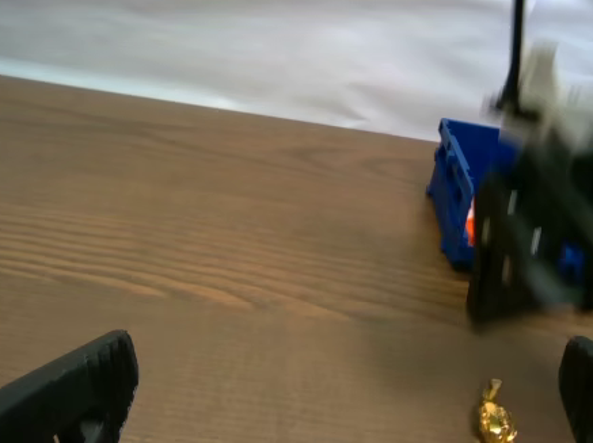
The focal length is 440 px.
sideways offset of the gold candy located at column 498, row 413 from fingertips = right 0.088 m
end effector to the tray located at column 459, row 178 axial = 0.290 m
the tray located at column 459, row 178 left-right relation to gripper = right
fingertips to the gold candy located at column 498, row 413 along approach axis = 0.112 m
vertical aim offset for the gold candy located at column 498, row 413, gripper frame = down 0.157 m
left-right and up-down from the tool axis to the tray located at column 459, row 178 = right 0.087 m, down 0.081 m
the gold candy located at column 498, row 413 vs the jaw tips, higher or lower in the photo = lower
